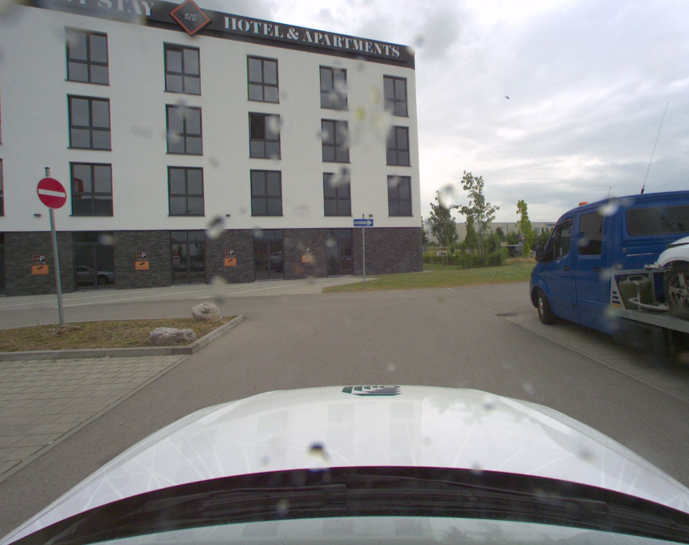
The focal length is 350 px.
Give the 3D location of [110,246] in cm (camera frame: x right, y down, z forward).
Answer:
(-1153, -129, 1827)

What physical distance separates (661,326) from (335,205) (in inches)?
730

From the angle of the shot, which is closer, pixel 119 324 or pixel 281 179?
pixel 119 324

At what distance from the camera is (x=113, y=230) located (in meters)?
17.9

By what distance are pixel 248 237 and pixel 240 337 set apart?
1355cm

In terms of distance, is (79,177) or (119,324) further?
(79,177)

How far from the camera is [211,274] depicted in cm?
1919

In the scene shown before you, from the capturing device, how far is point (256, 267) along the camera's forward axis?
20.1 metres

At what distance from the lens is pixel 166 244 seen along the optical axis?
60.9 ft

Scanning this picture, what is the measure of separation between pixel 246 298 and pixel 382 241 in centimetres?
1131

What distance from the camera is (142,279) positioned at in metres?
18.3

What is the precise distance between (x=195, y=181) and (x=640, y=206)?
19.3m

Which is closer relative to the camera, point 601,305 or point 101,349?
point 601,305

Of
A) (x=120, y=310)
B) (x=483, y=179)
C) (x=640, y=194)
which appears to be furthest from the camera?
(x=483, y=179)

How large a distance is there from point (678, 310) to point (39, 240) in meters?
22.2

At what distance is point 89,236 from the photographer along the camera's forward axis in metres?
18.0

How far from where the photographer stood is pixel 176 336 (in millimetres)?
6038

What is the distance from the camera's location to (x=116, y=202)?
17878mm

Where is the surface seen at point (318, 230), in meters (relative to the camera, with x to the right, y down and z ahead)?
(-1.51, -2.48, 20.70)

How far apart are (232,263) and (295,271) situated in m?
3.42

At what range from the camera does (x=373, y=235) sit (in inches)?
853

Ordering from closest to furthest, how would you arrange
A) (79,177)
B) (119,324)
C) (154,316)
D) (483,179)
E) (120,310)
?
(119,324) < (154,316) < (120,310) < (79,177) < (483,179)

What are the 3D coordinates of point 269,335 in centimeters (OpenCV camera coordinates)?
(-137, 114, 681)
